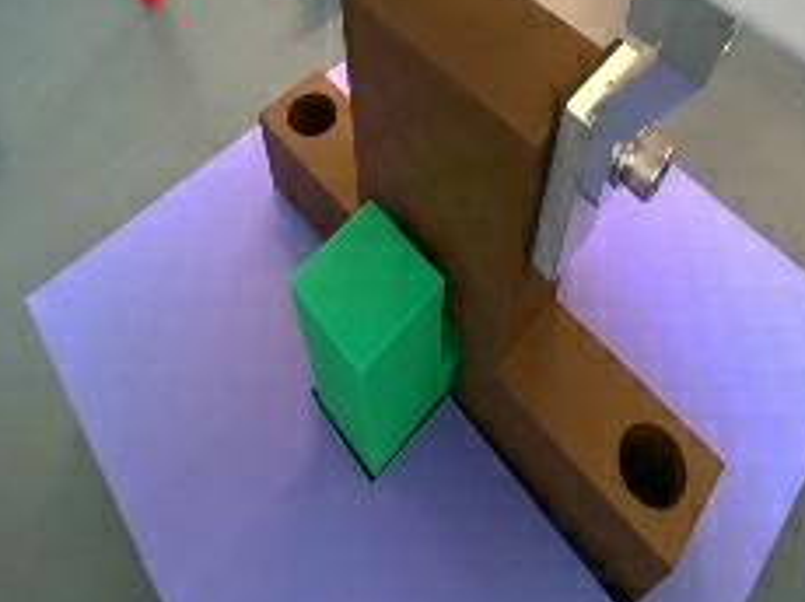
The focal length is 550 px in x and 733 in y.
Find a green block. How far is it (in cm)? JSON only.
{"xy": [369, 323], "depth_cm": 14.4}
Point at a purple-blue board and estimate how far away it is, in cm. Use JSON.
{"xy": [201, 400], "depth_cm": 19.0}
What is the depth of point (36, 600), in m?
0.21
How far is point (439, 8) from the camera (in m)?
0.14
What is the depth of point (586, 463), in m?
0.16
